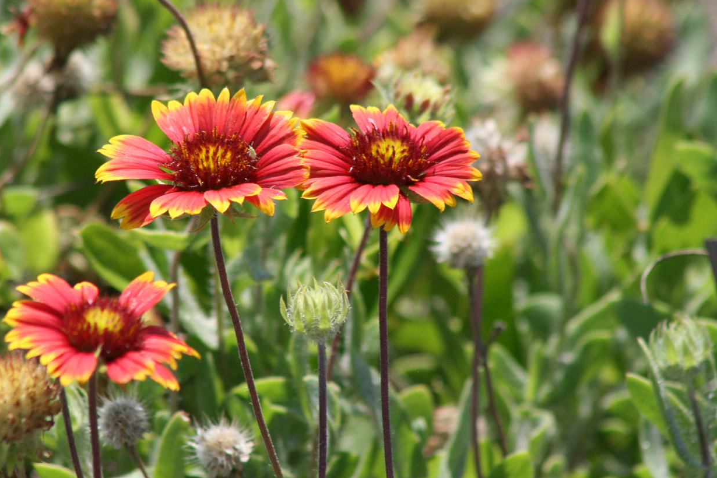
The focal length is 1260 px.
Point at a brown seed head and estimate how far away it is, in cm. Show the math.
Position in the image: (220, 46)
Endpoints: (167, 37), (269, 55)
Apparent size = √((269 − 167)² + (55 − 37)²) = 104 px
Physical size ≈ 3.3 cm
Distance from the camera = focal length × physical size ÷ apparent size = 1260 × 3.3 ÷ 104 = 40.0 cm
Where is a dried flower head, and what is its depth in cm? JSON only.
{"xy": [3, 410], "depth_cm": 32.6}
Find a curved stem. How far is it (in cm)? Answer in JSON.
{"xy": [577, 51], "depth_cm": 49.0}
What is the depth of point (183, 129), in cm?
35.6
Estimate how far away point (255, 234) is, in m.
0.416
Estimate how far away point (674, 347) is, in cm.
36.0
